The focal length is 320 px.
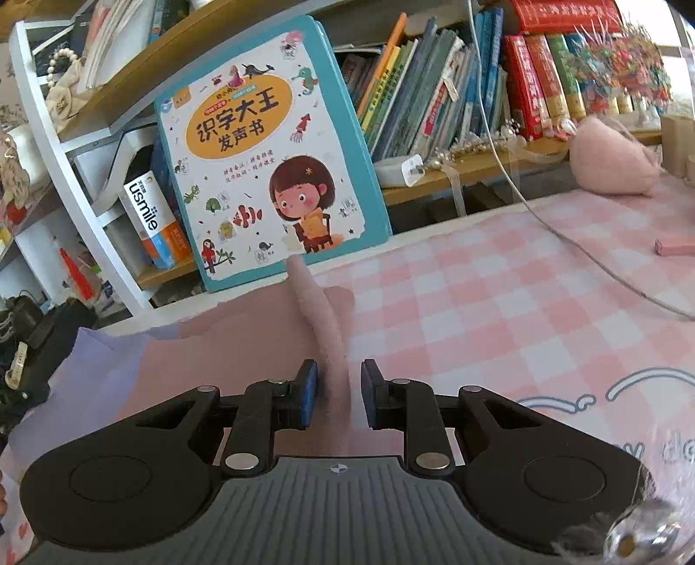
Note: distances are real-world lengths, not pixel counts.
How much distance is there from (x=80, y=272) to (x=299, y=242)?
1.580 ft

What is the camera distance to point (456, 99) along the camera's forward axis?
327 mm

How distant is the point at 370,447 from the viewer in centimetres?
12.9

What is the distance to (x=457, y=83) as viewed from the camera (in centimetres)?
31.5

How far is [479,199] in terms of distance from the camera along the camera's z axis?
0.322 metres

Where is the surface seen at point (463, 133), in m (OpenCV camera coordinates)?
(0.158, -0.193, 0.347)

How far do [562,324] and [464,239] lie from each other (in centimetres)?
13.7

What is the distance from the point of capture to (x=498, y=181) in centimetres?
31.2

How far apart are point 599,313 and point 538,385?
0.068 metres

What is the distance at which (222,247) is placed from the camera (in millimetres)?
375

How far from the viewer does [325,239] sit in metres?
0.343

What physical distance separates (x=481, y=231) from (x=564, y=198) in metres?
0.105

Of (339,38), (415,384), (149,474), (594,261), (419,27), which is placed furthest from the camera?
(339,38)

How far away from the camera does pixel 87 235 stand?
0.391 meters

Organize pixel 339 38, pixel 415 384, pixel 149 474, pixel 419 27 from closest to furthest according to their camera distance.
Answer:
1. pixel 149 474
2. pixel 415 384
3. pixel 419 27
4. pixel 339 38

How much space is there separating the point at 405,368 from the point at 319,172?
22.7 centimetres

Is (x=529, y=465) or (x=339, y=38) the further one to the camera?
(x=339, y=38)

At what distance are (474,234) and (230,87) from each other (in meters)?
0.316

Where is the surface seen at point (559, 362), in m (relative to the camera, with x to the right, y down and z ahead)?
(0.118, 0.039, 0.139)

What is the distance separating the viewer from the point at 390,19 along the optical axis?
0.359 m

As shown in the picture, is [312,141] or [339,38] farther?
[339,38]

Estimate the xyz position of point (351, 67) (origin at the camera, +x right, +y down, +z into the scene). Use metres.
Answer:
(0.019, -0.275, 0.335)

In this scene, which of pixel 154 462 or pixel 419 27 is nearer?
pixel 154 462
